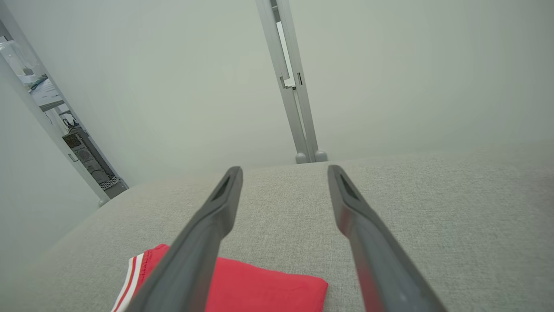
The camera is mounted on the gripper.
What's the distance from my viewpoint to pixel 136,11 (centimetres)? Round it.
66 centimetres
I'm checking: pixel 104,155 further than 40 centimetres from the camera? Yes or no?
yes
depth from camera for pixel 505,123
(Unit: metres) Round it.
0.54 metres
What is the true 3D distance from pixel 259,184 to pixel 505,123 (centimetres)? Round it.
67 centimetres
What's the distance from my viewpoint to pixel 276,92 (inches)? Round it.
27 inches
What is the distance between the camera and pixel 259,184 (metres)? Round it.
0.40 metres
